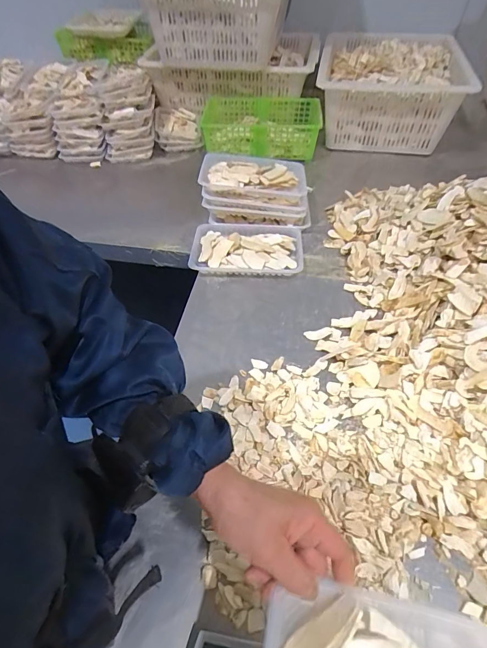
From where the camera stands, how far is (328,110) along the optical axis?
100.2cm

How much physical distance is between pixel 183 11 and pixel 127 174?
404 millimetres

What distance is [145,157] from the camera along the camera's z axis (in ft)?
3.46

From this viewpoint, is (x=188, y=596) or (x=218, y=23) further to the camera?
(x=218, y=23)

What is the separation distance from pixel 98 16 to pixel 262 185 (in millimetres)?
853

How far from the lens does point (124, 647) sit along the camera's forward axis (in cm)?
38.8

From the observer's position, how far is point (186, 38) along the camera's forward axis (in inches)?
38.57

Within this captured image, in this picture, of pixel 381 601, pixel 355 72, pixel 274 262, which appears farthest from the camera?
pixel 355 72

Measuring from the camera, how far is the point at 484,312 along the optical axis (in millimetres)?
585

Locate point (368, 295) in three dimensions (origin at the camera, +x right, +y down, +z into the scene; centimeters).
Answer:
(23.9, -5.4, 72.7)

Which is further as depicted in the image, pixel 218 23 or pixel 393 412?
pixel 218 23

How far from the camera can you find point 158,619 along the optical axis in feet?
1.33

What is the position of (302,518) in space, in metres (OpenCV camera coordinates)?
(0.044, 0.146, 0.276)

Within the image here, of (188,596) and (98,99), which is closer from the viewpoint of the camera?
(188,596)

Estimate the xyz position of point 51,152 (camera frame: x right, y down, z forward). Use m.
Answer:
(-0.531, -0.474, 1.041)

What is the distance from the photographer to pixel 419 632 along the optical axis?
0.28m

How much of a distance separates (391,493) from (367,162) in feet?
3.02

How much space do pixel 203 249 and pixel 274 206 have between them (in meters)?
0.18

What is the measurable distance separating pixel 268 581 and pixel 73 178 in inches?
43.63

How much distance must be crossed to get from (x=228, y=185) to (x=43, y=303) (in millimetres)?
618

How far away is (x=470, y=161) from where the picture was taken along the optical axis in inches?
42.15

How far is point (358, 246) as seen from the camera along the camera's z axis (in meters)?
0.79

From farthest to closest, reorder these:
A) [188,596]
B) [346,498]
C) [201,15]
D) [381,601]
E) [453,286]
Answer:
1. [201,15]
2. [453,286]
3. [346,498]
4. [188,596]
5. [381,601]
